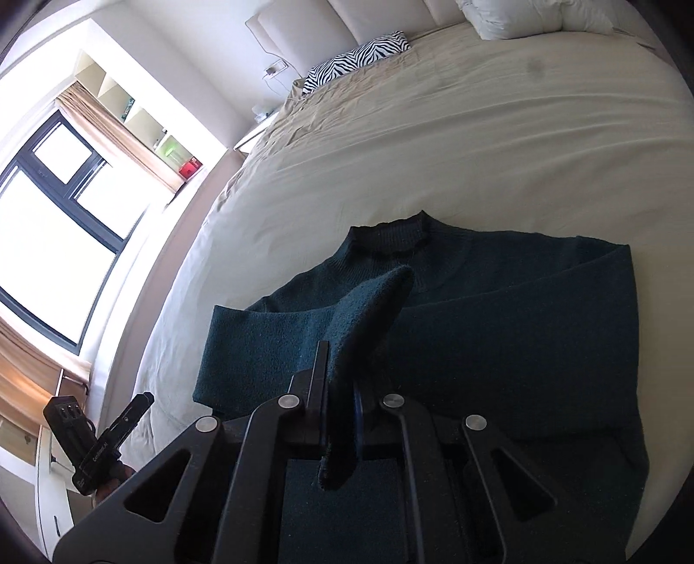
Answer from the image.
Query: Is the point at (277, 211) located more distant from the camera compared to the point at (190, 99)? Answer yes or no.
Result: no
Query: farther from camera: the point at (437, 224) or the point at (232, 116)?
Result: the point at (232, 116)
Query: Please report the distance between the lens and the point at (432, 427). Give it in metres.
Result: 0.06 meters
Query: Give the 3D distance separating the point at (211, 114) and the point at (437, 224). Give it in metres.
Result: 1.84 meters
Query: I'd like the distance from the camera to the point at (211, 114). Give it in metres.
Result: 1.40 meters
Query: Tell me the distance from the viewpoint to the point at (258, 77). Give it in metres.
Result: 1.32 meters
